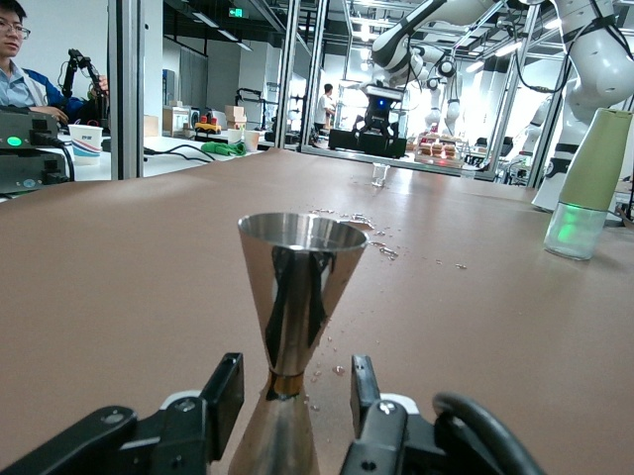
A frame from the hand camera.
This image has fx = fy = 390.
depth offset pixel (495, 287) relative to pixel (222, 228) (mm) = -74
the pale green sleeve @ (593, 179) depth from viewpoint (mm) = 584
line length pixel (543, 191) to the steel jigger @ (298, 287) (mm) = 1176
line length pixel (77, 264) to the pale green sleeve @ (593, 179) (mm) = 694
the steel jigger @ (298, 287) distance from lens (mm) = 119
